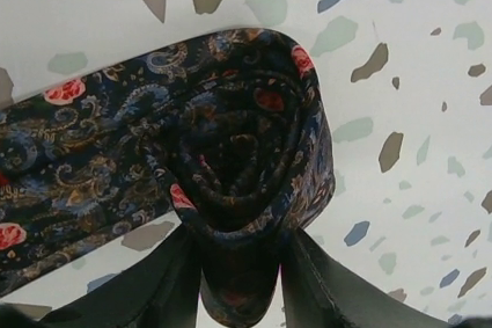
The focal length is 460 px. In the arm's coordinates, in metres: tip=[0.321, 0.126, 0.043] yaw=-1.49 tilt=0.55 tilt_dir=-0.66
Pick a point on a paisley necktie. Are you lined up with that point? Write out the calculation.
Paisley necktie: at (205, 126)
Going straight down, the gripper lands at: (239, 232)
Error right in the picture ≈ -0.003 m
Error up in the picture ≈ 0.028 m
Picture right, in the arm's axes = (cos(yaw), sin(yaw)) = (cos(-1.49), sin(-1.49)) = (0.081, -0.997)
Picture up, in the arm's axes = (-sin(yaw), cos(yaw)) = (0.997, 0.081)
Move = error right × picture right + error up × picture up = -0.003 × (0.081, -0.997) + 0.028 × (0.997, 0.081) = (0.028, 0.005) m
New position = tip + move = (0.321, 0.126) + (0.028, 0.005) = (0.349, 0.131) m
Distance to move = √(0.028² + 0.005²) = 0.028 m
Lined up (within 0.02 m)? 0.028 ≥ 0.02, so no
